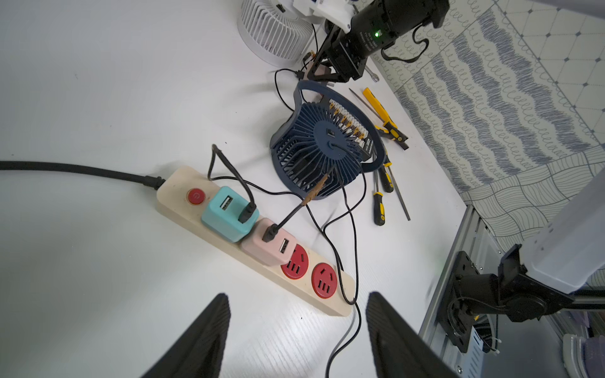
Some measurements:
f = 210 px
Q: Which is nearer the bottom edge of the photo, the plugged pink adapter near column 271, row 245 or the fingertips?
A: the fingertips
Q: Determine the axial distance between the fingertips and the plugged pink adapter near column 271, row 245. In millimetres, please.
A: 82 millimetres
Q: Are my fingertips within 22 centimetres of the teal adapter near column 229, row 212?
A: yes
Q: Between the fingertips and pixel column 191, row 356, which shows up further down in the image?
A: pixel column 191, row 356
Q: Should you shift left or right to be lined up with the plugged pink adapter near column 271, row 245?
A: left
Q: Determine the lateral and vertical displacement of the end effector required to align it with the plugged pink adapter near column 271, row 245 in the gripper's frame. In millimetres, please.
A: left: 24 millimetres; down: 42 millimetres
